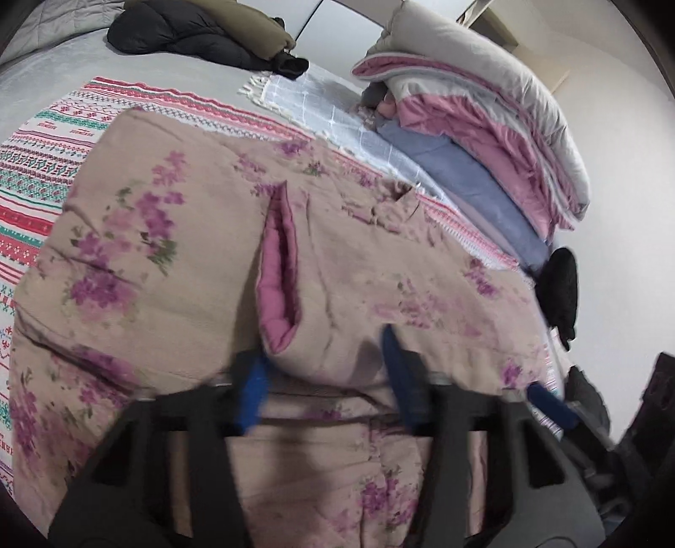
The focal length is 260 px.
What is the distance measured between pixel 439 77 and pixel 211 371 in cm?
69.5

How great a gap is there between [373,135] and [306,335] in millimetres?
578

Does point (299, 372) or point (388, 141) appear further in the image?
point (388, 141)

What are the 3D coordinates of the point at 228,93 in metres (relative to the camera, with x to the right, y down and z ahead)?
(-0.185, -0.319, 0.374)

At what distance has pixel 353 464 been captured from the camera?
0.431ft

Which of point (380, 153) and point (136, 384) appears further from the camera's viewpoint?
point (380, 153)

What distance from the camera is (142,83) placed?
26.7cm

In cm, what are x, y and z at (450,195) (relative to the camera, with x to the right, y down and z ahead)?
(33.2, -19.7, 63.9)

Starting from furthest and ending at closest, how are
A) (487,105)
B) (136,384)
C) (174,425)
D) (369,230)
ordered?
(487,105)
(369,230)
(136,384)
(174,425)

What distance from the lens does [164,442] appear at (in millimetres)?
54

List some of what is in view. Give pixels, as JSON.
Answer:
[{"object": "red-and-teal striped blanket", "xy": [51, 160]}]

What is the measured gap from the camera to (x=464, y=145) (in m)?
0.553

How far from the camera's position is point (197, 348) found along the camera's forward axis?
0.404 ft

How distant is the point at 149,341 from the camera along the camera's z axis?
108mm

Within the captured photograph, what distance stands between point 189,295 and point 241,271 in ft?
0.124

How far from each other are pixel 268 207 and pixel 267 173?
0.173 ft

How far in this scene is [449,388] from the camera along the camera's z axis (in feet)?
0.241

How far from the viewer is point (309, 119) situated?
1.528 ft
